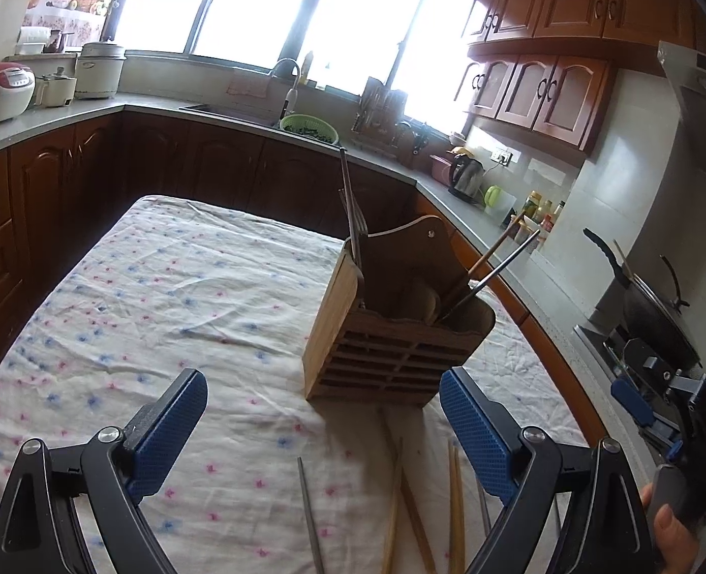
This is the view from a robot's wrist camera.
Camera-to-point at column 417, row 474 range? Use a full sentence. Along the camera's viewing axis, the point at column 417, row 474 is 256 mm out.
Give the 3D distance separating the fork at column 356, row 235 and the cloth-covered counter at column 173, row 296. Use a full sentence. The estimated distance from the cloth-covered counter at column 173, row 296 to the fork at column 356, row 235 is 222 mm.
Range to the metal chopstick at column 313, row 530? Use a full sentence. The camera sees the metal chopstick at column 313, row 530 at a depth of 180 mm.
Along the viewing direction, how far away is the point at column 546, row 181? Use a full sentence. The scene depth at the point at column 546, row 181 is 1259 mm.
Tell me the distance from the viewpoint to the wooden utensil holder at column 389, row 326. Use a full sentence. In camera coordinates, the wooden utensil holder at column 389, row 326 has a depth of 245 mm.
